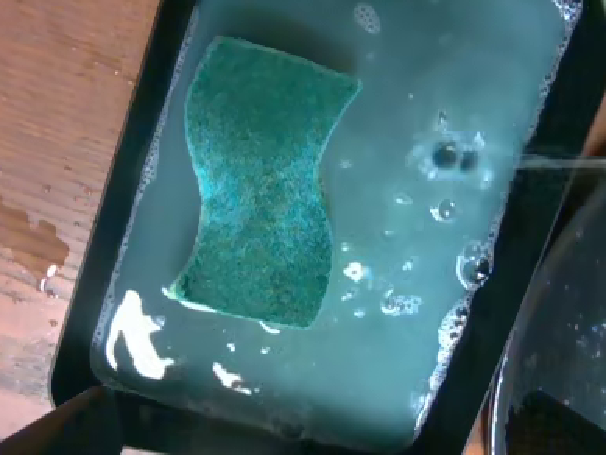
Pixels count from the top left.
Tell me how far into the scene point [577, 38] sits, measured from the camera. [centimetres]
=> 23.9 cm
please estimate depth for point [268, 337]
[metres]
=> 0.249 m
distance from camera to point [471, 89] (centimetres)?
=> 24.2 cm
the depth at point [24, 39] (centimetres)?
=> 22.2 cm
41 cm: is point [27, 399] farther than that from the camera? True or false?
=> False
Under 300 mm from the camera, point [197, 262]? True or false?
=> True
